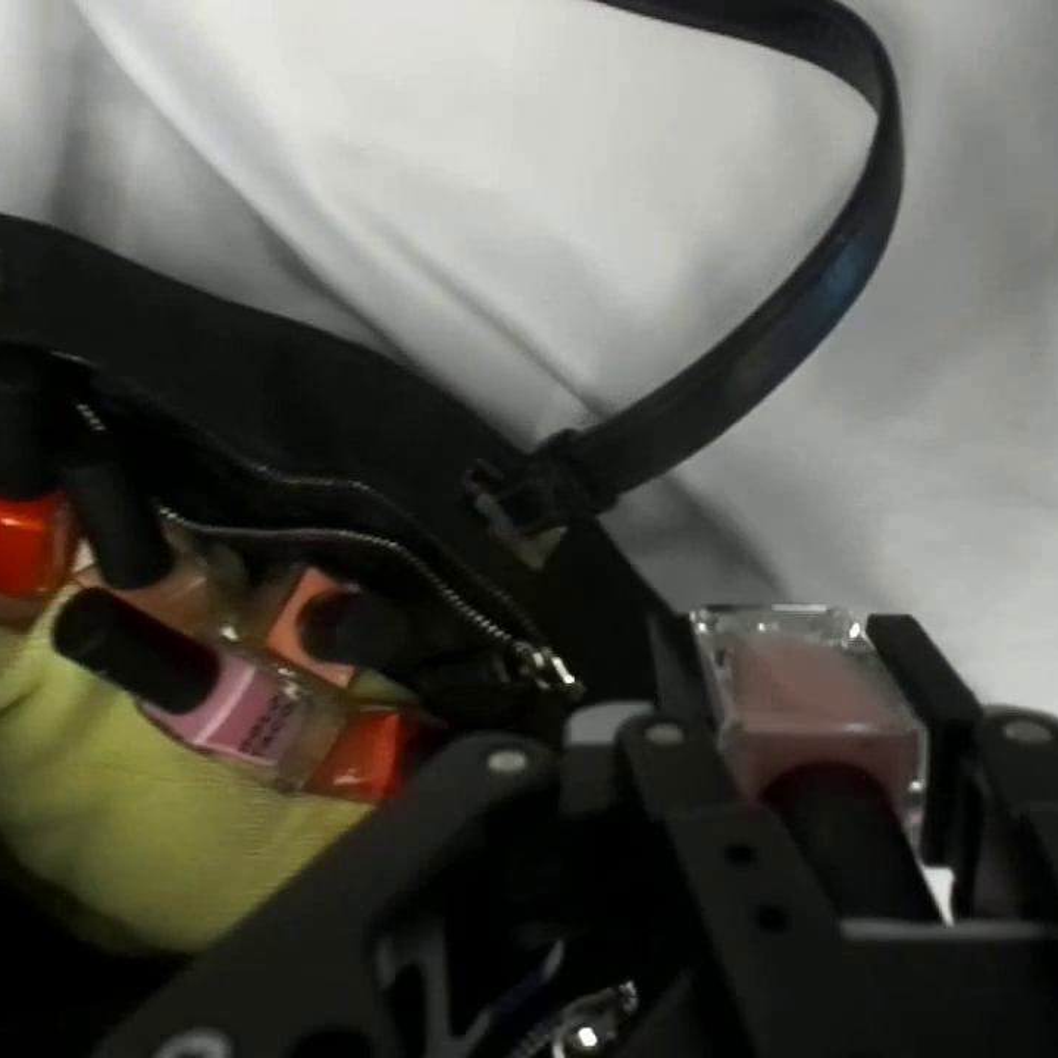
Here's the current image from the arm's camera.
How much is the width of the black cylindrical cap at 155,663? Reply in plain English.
1.7 cm or so.

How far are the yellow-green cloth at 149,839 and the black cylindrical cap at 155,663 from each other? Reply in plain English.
Roughly 7.1 cm.

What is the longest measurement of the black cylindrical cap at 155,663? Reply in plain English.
It comes to about 3.8 cm.

